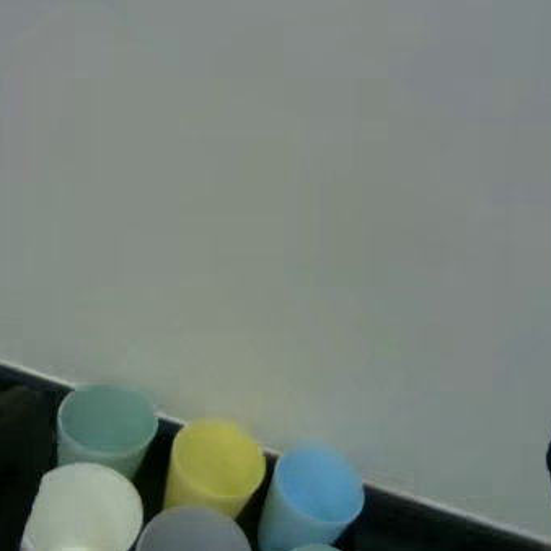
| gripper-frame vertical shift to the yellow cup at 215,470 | 25.3 cm down |
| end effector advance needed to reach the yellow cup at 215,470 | 22.6 cm |
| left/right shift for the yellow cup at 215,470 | 5.9 cm to the left |
